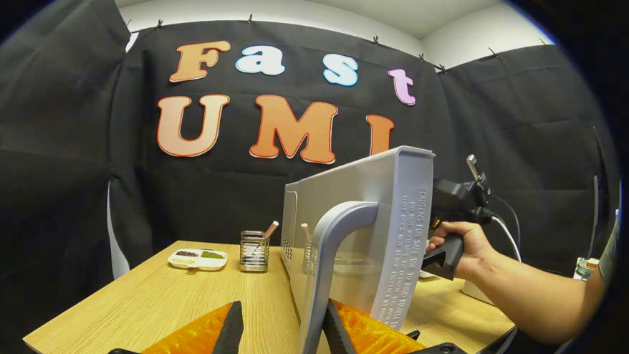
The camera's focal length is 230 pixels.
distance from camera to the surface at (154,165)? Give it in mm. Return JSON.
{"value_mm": 784}
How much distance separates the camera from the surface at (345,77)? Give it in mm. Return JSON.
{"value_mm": 1078}
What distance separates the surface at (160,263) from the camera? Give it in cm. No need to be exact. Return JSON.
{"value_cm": 48}
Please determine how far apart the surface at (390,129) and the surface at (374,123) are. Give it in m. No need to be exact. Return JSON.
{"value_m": 0.09}
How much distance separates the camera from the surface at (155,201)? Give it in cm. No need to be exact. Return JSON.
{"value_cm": 80}
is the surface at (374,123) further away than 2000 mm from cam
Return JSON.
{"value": false}
